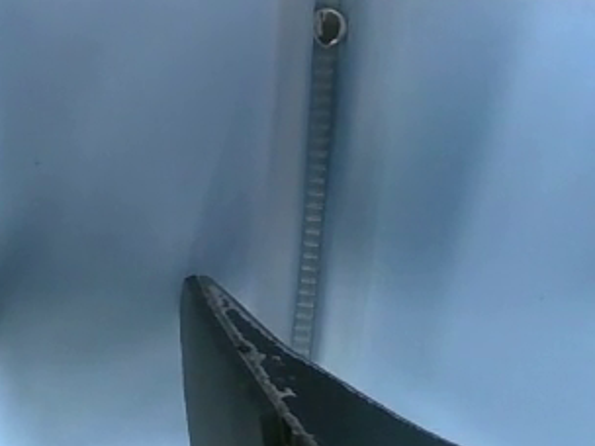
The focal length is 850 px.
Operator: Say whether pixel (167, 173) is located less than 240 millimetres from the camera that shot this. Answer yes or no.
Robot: Yes.
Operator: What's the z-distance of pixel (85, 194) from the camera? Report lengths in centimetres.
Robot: 13.4
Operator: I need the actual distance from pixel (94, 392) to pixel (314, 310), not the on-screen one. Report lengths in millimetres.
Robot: 42
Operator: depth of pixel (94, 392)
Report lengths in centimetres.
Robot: 14.7
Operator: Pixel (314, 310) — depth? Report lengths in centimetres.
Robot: 15.7
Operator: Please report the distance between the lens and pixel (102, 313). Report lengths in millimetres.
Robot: 142
